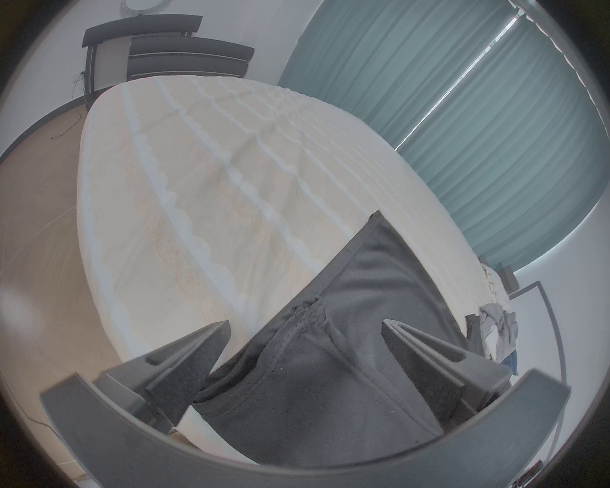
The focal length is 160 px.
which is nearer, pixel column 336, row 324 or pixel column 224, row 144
Pixel column 336, row 324.
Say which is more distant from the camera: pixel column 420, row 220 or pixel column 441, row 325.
Pixel column 420, row 220.
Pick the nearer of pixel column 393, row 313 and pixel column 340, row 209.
Pixel column 393, row 313.
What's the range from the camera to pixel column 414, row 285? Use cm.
21.9 centimetres.
